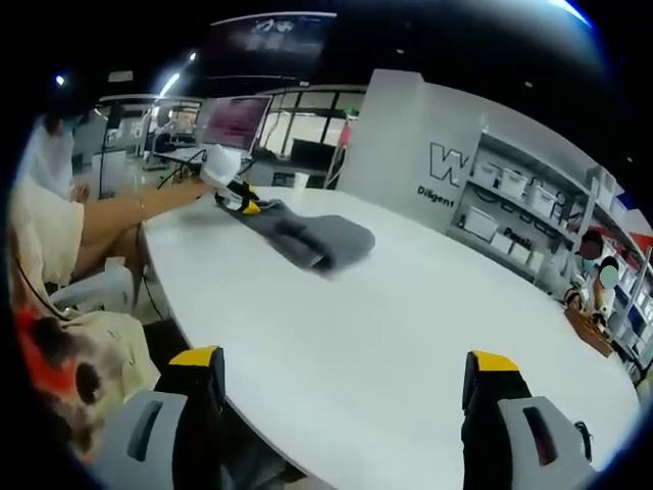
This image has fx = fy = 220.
1. Need depth of the lit screen at (237, 120) from the camera. [mm] Reply in plain English.
Around 642 mm.
2. What's the distance to the counter at (409, 336) from the camera position in mm? Reply in plain English.
Close to 279 mm.
3. Check which of the point at (339, 163) and the point at (207, 387) is farther from the camera. Reply in plain English.
The point at (339, 163) is further away.
4. Tell me how far into the scene the point at (271, 295) sits, measured from the camera. [mm] Reply in plain English.
Roughly 281 mm from the viewpoint.
5. the point at (442, 205) vs the point at (461, 302), which is further away
Reply in plain English.
The farther one is the point at (442, 205).
